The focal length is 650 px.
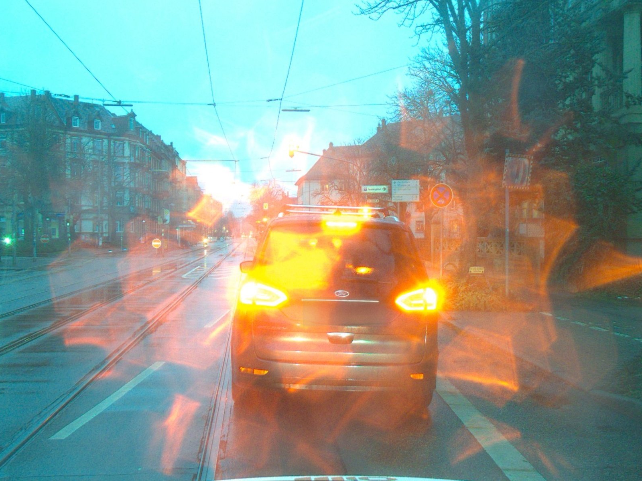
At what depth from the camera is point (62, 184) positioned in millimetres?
60642

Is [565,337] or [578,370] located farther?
[565,337]

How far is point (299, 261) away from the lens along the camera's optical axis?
5.23 meters

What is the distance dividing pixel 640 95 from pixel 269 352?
2438 cm

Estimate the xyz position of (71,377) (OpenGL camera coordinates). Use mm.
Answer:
(-2708, -1417, -7005)

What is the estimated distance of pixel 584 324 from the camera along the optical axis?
37.3 feet

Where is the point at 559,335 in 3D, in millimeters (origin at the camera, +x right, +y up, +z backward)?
(3908, -1480, -10671)

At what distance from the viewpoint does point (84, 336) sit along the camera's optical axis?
1004 cm

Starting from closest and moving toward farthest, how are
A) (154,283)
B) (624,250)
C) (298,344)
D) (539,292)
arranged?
(298,344) < (539,292) < (624,250) < (154,283)

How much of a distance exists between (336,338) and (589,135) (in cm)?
1739

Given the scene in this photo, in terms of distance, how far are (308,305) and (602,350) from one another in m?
5.75

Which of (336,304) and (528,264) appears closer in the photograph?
(336,304)

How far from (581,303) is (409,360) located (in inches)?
427

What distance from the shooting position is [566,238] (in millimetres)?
16745

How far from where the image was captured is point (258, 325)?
5169 mm

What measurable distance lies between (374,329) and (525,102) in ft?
61.4

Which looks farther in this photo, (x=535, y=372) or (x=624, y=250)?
(x=624, y=250)

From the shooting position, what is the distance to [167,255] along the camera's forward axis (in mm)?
46600

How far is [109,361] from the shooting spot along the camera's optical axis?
782 cm

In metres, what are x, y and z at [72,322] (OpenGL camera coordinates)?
(-4.44, -1.40, -11.50)

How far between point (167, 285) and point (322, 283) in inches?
1687

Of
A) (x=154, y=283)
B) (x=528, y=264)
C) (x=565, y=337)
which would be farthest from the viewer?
(x=154, y=283)

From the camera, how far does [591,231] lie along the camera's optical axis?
16.3 metres
